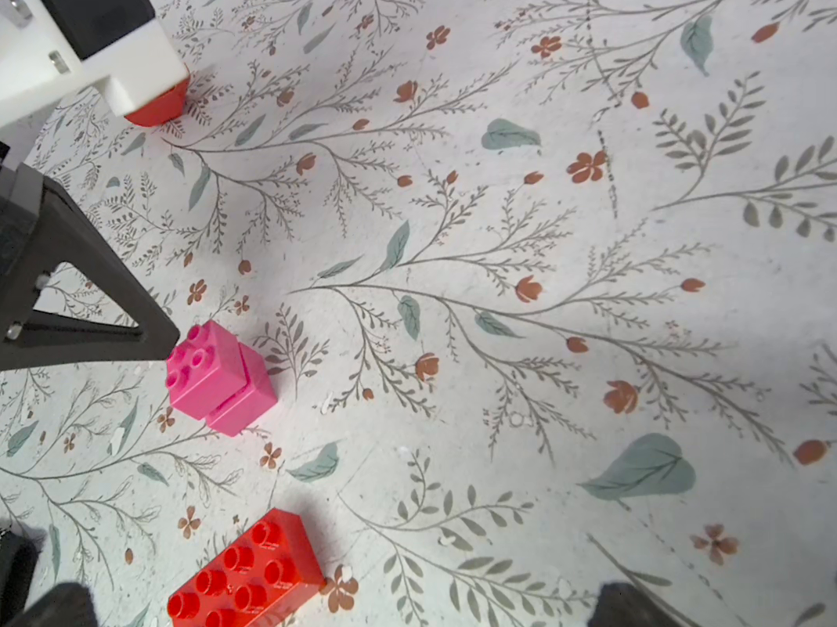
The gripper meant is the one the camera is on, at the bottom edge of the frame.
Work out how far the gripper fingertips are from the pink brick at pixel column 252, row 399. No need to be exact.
17 cm
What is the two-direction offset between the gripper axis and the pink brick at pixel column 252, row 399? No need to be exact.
5 cm to the left, 6 cm down
